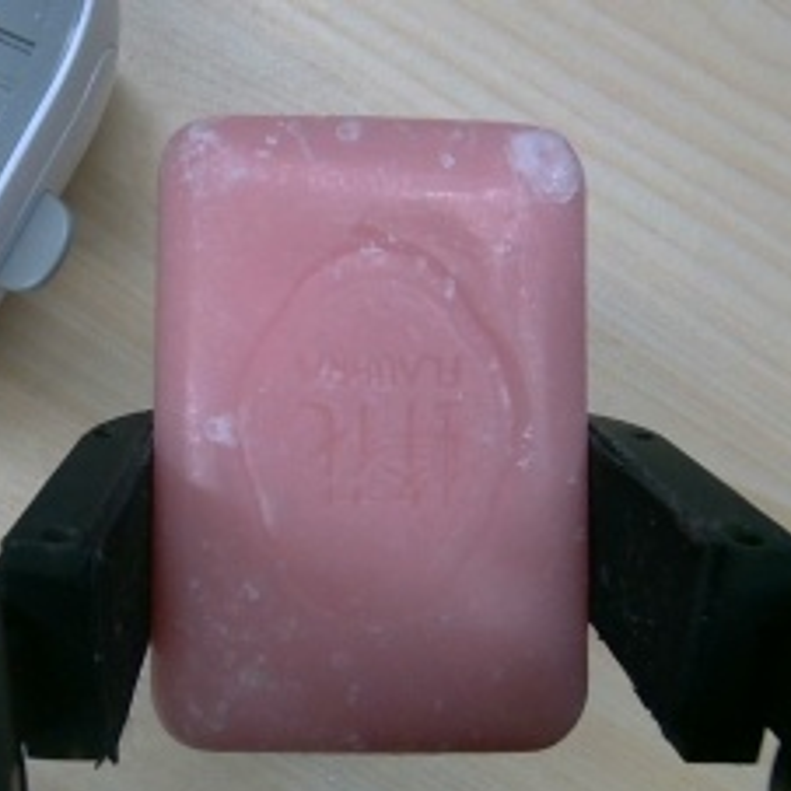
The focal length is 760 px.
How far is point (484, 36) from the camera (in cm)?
19.1
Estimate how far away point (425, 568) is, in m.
0.083
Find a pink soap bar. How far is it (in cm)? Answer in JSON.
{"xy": [369, 572], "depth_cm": 8.3}
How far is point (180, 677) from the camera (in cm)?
8.4
